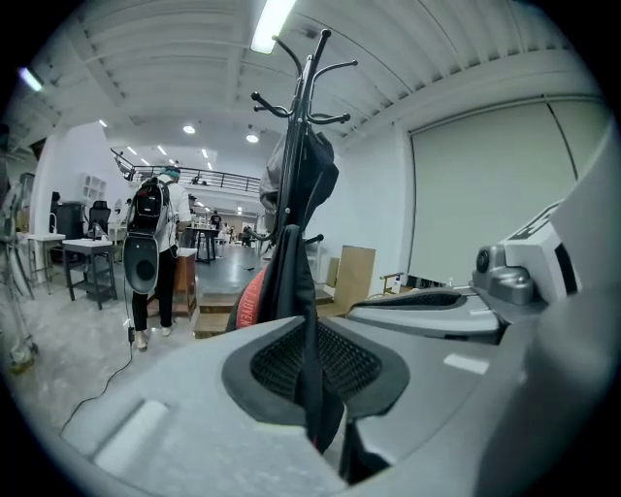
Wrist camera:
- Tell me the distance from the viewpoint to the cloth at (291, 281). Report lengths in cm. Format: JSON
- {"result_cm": 19.3}
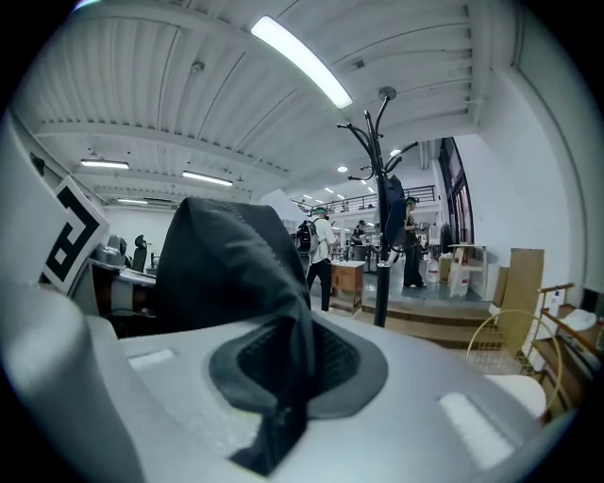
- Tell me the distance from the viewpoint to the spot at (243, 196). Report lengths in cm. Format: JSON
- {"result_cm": 422.6}
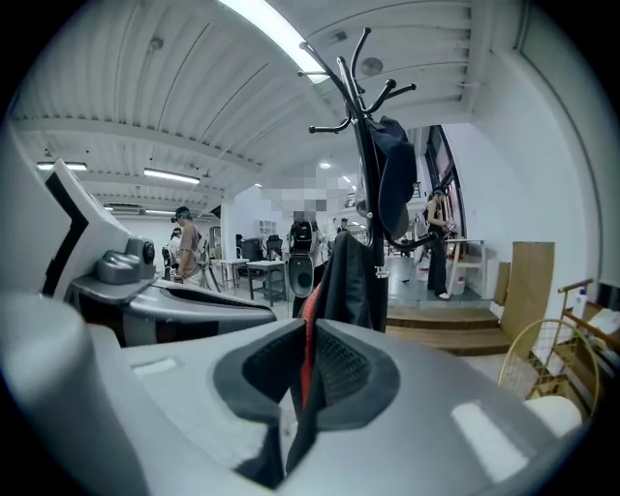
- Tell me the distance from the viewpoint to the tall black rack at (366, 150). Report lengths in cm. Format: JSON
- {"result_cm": 27.9}
